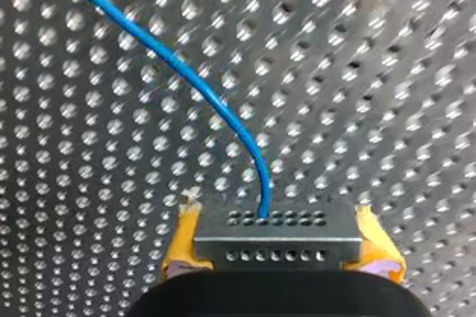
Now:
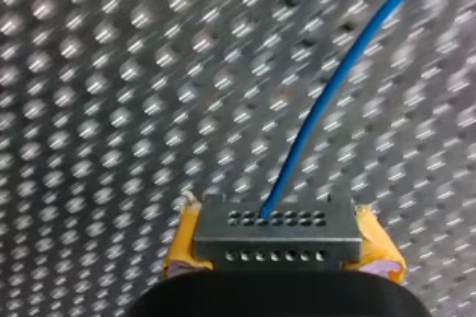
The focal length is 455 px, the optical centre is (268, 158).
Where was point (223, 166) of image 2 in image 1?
[359, 114]
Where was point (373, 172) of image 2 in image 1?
out of view
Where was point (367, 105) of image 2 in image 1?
out of view
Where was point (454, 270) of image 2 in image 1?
out of view
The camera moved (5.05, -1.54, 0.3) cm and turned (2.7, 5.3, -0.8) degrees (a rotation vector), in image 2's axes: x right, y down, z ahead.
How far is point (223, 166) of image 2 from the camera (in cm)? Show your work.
Match in image 1: (359, 114)
Lens distortion: small
Corrected for the turn = (359, 114) rotated by (-2.7, -5.3, 0.8) degrees = (316, 137)
Parallax in x = 316 − 223 = 93 px
Pixels from centre = 316 − 268 = 48 px
Depth = (focal length × move right − pixels from centre × move ahead) ÷ parallax = (455 × 5.05 − 48 × 0.3) ÷ 93 = (2297.75 − 14.4) ÷ 93 = 2283.35 ÷ 93 = 24.6 cm
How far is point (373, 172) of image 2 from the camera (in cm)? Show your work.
Match in image 1: out of view, so can't triangulate
Estimated depth ≈ 23.9 cm
